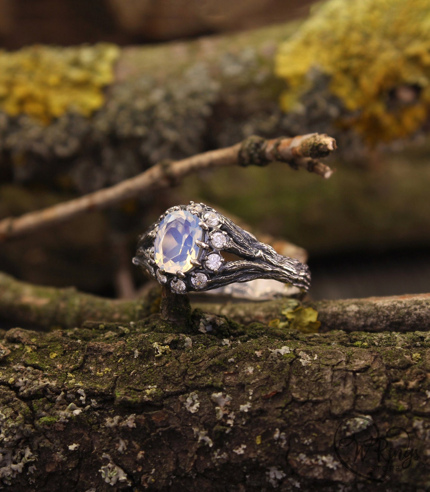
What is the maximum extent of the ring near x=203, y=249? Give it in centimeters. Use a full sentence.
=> At full length, the ring near x=203, y=249 measures close to 2.1 cm.
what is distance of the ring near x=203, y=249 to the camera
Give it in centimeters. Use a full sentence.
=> Relative to the camera, the ring near x=203, y=249 sits at a depth of 8.3 cm.
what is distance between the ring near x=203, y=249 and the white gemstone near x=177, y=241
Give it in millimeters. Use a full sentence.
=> The real-world distance between the ring near x=203, y=249 and the white gemstone near x=177, y=241 is approximately 3 mm.
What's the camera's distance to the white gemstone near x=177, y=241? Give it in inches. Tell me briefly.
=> The white gemstone near x=177, y=241 sits 3.3 in from the camera.
